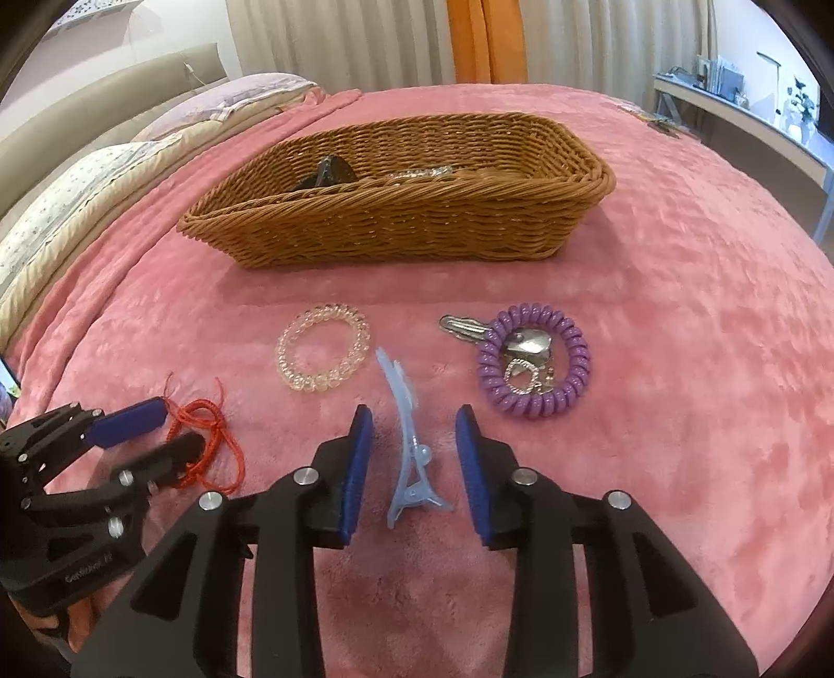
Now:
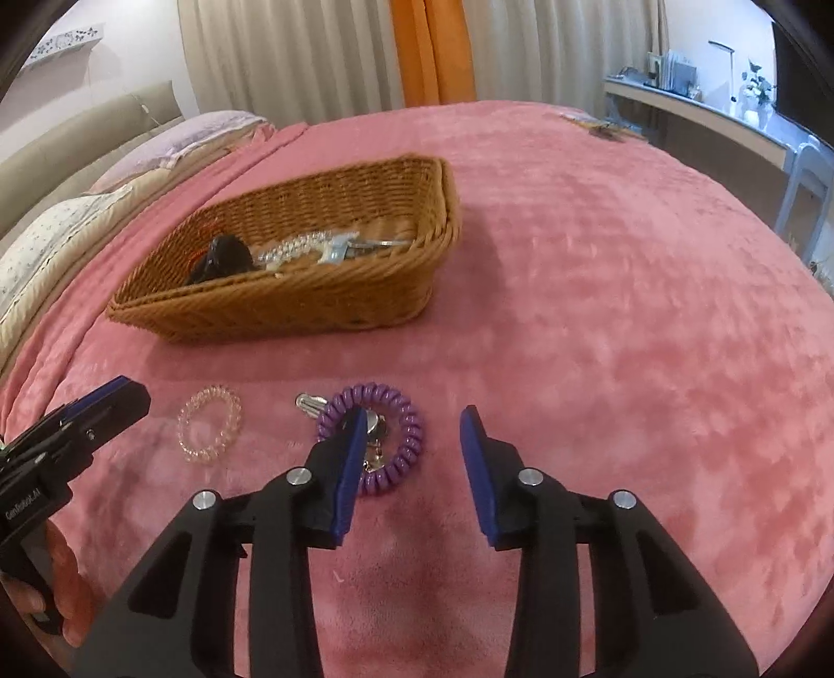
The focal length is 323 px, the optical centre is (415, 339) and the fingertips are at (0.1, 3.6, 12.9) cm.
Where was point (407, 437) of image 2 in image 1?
[579, 358]
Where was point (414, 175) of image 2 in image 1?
[522, 132]
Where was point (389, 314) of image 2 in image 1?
[535, 246]
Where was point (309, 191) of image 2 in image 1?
[412, 133]
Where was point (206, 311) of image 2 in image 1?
[320, 222]
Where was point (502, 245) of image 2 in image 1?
[607, 208]
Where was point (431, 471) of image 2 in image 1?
[602, 394]
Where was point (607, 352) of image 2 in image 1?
[712, 308]
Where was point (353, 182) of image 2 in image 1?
[461, 130]
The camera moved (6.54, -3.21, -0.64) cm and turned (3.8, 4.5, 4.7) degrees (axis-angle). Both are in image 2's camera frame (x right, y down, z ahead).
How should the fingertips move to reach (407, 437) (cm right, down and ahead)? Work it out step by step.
In image 1: (579, 358)
Lens distortion: too large to triangulate
Depth by eye ≈ 13.8 cm
Right of the camera = (x − centre x) × depth ÷ focal length = (407 − 415) × 13.8 ÷ 323 = -0.3 cm
Down from the camera = (y − centre y) × depth ÷ focal length = (437 − 339) × 13.8 ÷ 323 = 4.2 cm
Offset = (right, down, depth) − fingertips = (-0.3, 4.2, 13.8) − (0.1, 3.6, 12.9) = (-0.4, 0.6, 0.9) cm
If I closed now, would that point be between the fingertips? maybe
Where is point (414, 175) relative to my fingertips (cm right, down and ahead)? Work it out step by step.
In image 1: (522, 132)
Lens distortion: too large to triangulate
Depth by eye ≈ 26.1 cm
Right of the camera ≈ -0.1 cm
Down from the camera ≈ -14.6 cm
Offset = (right, down, depth) − fingertips = (-0.1, -14.6, 26.1) − (0.1, 3.6, 12.9) = (-0.2, -18.2, 13.2) cm
If I closed now, would that point be between the fingertips? no
